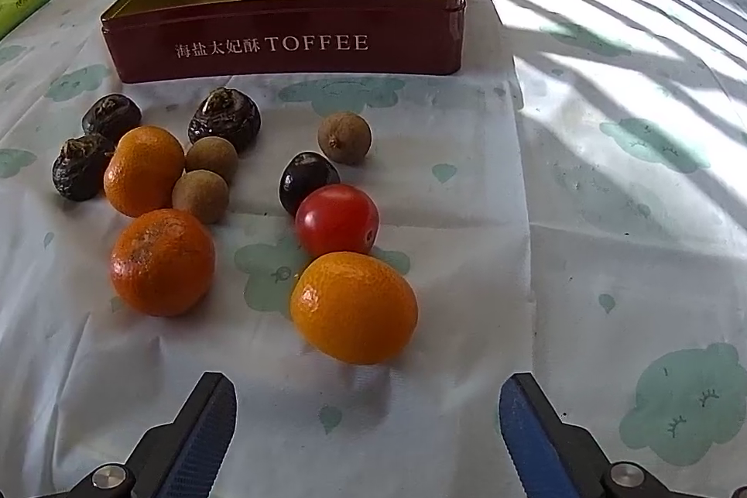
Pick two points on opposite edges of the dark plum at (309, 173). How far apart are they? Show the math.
Actual size: about 2.5 cm
Endpoints: (278, 196), (328, 160)
Apparent size = sqrt((328 - 278)^2 + (196 - 160)^2) = 62 px
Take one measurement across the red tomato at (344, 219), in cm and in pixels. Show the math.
Actual size: about 3.2 cm
Endpoints: (293, 224), (379, 216)
Apparent size = sqrt((379 - 293)^2 + (224 - 216)^2) = 86 px
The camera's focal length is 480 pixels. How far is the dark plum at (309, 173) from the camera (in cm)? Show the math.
Distance = focal length * actual size / apparent size = 480 * 2.5 / 62 = 19.4 cm
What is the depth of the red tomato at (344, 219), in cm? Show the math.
Distance = focal length * actual size / apparent size = 480 * 3.2 / 86 = 17.9 cm
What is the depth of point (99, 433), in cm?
14.5
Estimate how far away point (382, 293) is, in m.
0.147
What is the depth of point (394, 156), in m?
0.224
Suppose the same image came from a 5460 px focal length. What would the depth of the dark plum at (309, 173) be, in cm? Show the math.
Distance = focal length * actual size / apparent size = 5460 * 2.5 / 62 = 220.2 cm
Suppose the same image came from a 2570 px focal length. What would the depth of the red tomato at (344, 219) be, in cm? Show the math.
Distance = focal length * actual size / apparent size = 2570 * 3.2 / 86 = 95.6 cm
